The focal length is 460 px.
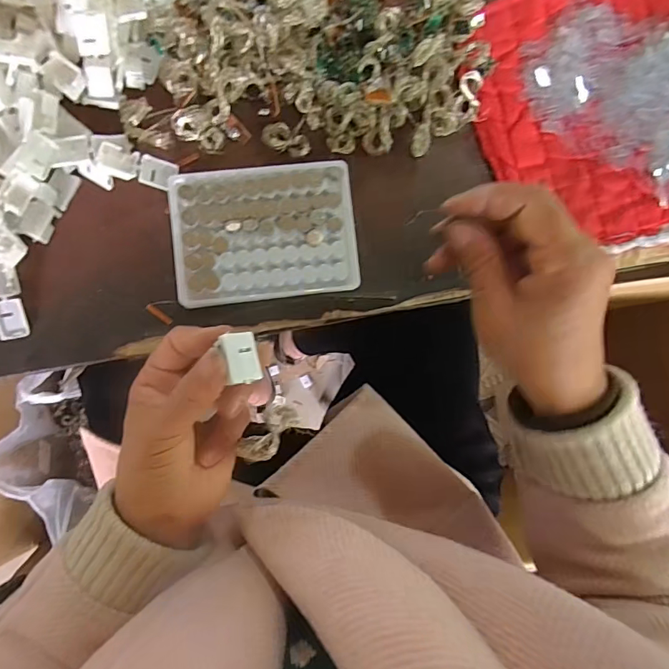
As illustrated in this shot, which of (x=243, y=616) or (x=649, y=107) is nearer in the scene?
(x=243, y=616)

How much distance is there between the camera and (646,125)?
398 millimetres

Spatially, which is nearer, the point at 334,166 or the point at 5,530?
the point at 334,166

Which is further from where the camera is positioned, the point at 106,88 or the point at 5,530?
the point at 5,530

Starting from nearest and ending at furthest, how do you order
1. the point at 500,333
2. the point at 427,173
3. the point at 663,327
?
the point at 500,333, the point at 427,173, the point at 663,327

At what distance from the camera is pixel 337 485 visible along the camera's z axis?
0.404 meters

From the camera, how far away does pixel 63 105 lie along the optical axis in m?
0.314

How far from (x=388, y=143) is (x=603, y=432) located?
0.239 meters

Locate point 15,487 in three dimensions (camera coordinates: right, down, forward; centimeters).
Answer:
(-51.6, 24.6, 67.2)

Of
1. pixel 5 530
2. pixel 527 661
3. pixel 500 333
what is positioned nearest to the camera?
pixel 527 661

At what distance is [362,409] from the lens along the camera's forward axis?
0.426m

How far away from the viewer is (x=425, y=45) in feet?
1.102

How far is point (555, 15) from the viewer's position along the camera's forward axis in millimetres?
394

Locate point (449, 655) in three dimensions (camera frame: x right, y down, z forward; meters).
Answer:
(0.042, 0.122, 0.179)

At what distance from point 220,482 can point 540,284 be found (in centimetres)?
20.8

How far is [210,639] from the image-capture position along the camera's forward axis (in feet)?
0.683

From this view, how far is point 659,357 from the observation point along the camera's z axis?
0.921 metres

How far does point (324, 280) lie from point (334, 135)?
0.363 ft

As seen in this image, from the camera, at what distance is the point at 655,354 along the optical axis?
92.6 cm

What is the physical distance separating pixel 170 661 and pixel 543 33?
0.489 metres

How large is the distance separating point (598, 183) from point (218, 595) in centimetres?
40.2

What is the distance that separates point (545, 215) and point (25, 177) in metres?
0.319

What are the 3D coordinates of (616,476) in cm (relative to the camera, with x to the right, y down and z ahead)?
(15.8, 8.2, 28.4)
